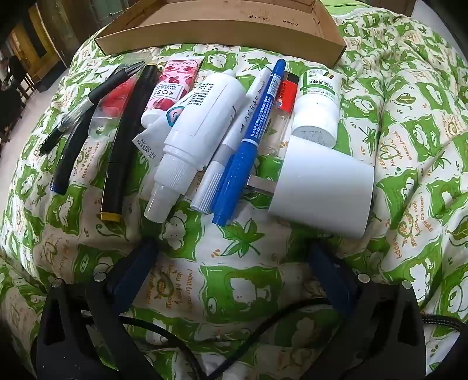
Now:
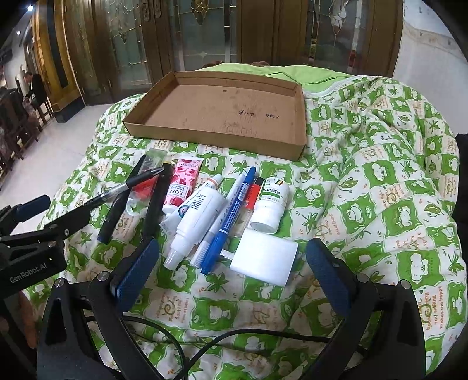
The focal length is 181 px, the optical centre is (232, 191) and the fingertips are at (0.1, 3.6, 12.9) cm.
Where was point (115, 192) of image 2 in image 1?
[75, 115]
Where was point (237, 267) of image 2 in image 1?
[283, 206]
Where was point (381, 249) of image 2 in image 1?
[458, 188]
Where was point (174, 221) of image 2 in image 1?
[158, 132]
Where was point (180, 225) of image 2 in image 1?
[171, 137]
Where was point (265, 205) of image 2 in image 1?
[317, 101]
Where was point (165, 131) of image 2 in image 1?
[149, 33]
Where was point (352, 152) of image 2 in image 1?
[392, 72]
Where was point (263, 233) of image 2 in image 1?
[320, 144]
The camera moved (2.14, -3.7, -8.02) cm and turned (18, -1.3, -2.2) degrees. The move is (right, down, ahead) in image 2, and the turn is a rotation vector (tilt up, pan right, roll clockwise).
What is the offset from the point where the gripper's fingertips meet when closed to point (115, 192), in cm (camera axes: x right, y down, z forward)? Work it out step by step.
In image 1: (75, 115)
Lens distortion: too large to triangulate
Estimated depth ≈ 20.1 cm
Right of the camera ≈ -15.3 cm
Down from the camera ≈ 0.2 cm
From the fingertips = (right, down, depth) - fingertips = (-15.3, 0.2, 20.1) - (0.1, 3.6, 12.9) = (-15.4, -3.4, 7.2) cm
Between the fingers? no
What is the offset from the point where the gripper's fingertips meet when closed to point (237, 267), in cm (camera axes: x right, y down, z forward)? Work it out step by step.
In image 1: (283, 206)
Lens distortion: small
Corrected for the turn = (283, 206) rotated by (-18, 1.3, 2.2) degrees = (290, 269)
Shift in x = 290 - 237 = 53 px
Pixels from centre = 290 - 232 = 58 px
Depth = (focal length · move right - pixels from centre · move ahead) / shift = (181 · 2.14 - 58 · (-8.02)) / 53 = (387.34 - (-465.16)) / 53 = 852.5 / 53 = 16.1 cm
Right of the camera ≈ 0.5 cm
Down from the camera ≈ 7.3 cm
From the fingertips = (right, down, depth) - fingertips = (0.5, 7.3, 16.1) - (0.1, 3.6, 12.9) = (0.4, 3.7, 3.2) cm
Between the fingers? no
